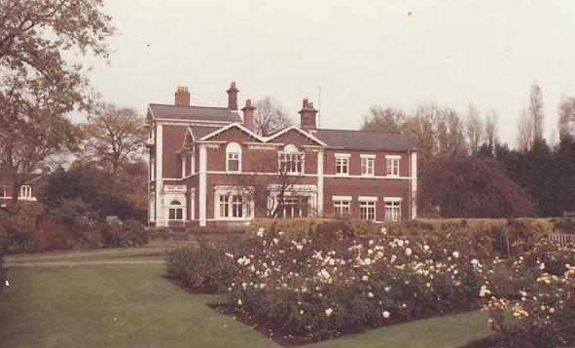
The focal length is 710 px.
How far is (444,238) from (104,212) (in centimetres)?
3799

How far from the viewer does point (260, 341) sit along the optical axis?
866cm

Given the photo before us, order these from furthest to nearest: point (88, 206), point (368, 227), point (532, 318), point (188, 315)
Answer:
point (88, 206) > point (368, 227) > point (188, 315) > point (532, 318)

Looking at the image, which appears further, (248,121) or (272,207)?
(248,121)

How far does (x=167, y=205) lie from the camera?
4557cm

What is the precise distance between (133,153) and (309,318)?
4442 cm

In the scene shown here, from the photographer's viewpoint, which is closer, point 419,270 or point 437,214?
point 419,270

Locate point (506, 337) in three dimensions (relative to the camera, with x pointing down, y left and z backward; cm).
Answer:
(186, -248, -836)

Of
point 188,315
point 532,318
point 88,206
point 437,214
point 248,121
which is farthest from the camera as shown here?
point 248,121

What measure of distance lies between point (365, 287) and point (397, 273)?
876mm

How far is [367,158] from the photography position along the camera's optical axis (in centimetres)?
4909

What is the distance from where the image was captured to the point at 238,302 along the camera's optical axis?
11200mm

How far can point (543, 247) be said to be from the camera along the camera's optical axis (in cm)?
1390

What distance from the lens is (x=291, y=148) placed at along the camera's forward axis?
147 feet

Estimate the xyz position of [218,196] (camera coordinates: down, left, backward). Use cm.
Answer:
(135, 419, -4301)

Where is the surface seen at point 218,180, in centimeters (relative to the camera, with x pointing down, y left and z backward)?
(41, 417, -4287)

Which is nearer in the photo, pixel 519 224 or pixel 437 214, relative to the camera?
pixel 519 224

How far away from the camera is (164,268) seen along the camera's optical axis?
58.6 feet

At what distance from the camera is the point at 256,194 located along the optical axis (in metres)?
36.8

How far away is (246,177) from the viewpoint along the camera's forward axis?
38.8 meters

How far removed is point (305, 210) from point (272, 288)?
1341 inches

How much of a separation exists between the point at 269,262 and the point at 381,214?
36928mm

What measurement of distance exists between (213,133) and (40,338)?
33565mm
